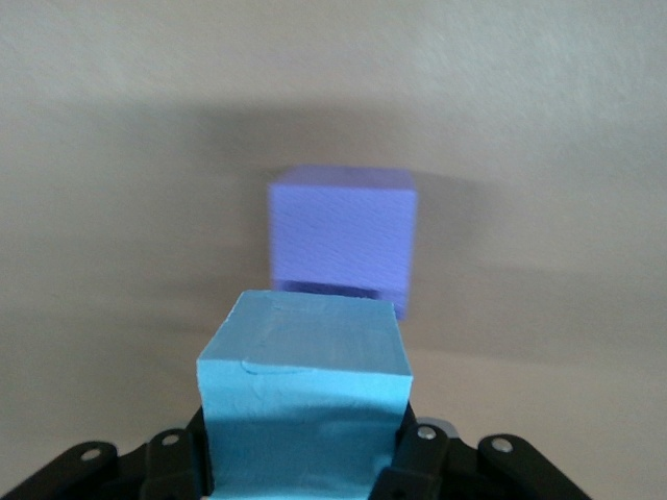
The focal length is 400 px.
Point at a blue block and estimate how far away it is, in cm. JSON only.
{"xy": [304, 374], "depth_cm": 11.3}
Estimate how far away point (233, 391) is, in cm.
11.4
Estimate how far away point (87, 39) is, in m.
0.214
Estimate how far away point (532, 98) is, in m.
0.199
